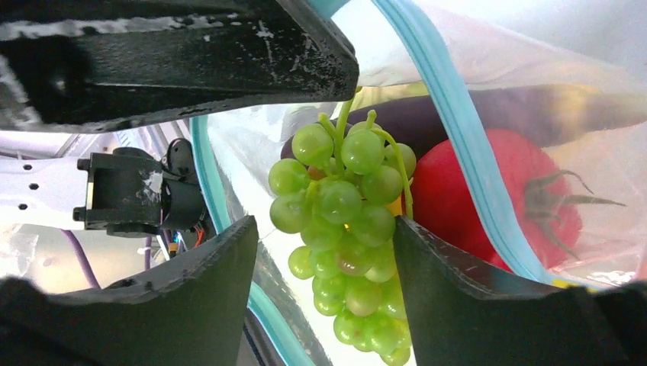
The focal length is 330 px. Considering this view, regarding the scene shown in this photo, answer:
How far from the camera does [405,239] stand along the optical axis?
0.13 metres

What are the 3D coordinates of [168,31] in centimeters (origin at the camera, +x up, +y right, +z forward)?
(3.5, -3.6, 7.5)

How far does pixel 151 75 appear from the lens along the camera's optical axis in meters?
0.08

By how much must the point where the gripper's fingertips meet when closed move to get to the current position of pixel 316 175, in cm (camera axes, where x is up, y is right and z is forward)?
(2.1, -0.4, 1.2)

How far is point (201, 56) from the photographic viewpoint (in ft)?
0.26

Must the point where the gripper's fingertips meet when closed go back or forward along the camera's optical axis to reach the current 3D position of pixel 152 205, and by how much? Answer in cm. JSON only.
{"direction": "forward", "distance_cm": 18.2}

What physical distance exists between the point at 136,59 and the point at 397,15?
6.4 cm

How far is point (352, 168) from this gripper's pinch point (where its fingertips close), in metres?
0.03

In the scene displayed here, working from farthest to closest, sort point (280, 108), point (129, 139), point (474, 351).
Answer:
point (129, 139) → point (280, 108) → point (474, 351)

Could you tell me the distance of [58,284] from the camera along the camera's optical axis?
54.8 centimetres

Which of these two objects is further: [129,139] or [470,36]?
[129,139]

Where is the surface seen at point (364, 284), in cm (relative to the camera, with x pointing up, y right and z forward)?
(-5.1, 1.9, 16.6)

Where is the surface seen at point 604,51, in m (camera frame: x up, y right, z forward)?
(0.116, 0.242, 0.283)

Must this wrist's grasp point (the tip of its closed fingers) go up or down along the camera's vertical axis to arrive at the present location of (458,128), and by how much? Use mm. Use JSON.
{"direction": "up", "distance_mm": 33}

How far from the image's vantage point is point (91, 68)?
0.07m

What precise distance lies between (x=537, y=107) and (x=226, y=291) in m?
0.31

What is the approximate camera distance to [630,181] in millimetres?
259

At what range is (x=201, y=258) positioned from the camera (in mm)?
93

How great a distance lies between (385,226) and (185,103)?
9.9 cm

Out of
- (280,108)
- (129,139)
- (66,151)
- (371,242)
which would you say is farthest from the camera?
(66,151)

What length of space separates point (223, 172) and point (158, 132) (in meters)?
0.15

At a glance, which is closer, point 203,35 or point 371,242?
point 203,35

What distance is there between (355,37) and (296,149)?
0.29m

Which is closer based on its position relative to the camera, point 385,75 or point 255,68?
point 255,68

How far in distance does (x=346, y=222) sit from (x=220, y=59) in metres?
0.09

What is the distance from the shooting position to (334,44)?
0.286 feet

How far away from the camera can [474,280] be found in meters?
0.08
